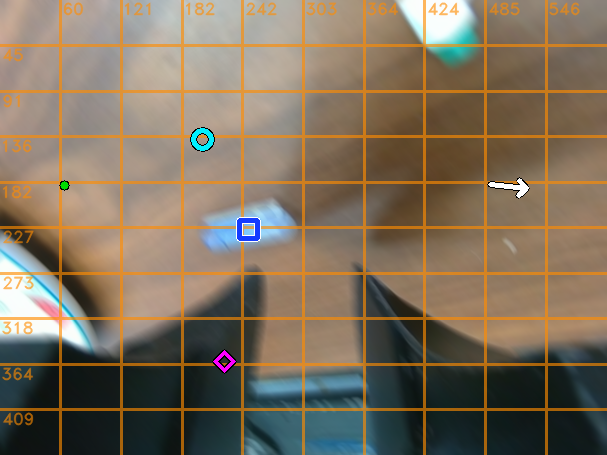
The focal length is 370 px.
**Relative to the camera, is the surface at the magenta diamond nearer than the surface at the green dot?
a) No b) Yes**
b) Yes

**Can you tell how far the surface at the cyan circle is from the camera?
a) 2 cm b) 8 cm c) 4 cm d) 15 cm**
d) 15 cm

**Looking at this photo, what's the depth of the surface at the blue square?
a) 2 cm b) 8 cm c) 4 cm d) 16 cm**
d) 16 cm

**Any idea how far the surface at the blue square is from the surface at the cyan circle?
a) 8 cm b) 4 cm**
b) 4 cm

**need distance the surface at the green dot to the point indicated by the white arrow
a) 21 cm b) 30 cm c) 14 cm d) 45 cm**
a) 21 cm

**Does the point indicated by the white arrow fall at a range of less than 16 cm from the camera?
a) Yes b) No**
a) Yes

